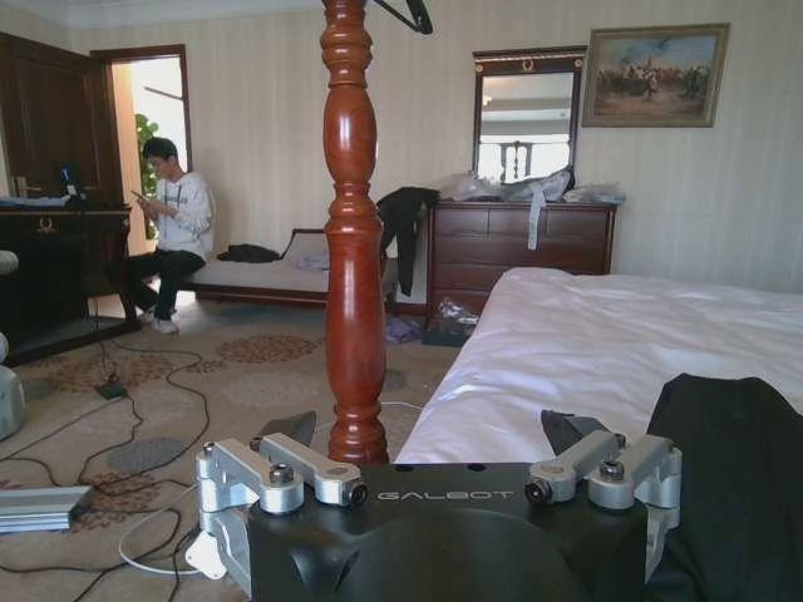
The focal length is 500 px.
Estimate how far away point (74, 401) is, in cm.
207.3
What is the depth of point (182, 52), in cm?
396.2
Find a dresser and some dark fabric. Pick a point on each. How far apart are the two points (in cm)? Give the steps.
Dresser: pixel (478, 238), depth ≈ 321.5 cm
Dark fabric: pixel (171, 266), depth ≈ 327.8 cm
Difference in the image plane ≈ 204.1 cm
Depth difference = 327.8 - 321.5 = 6.3 cm
Total distance = √(difference in the image plane² + depth difference²) = √(204.1² + 6.3²) = 204.2 cm
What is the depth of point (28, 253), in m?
2.640
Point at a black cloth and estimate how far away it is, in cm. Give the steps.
Pixel: (249, 253)
Opposite edges: (226, 251), (280, 256)
Size in the image = √((280 - 226)² + (256 - 251)²) = 54 px
Real size ≈ 42.6 cm
Distance from the camera = focal length · real size / size in the image = 500 · 42.6 / 54 = 394.4 cm
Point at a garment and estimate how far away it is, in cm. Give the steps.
Pixel: (188, 231)
Opposite edges: (185, 173), (185, 250)
Size in the image = 250 - 173 = 77 px
Real size ≈ 51.2 cm
Distance from the camera = focal length · real size / size in the image = 500 · 51.2 / 77 = 332.5 cm
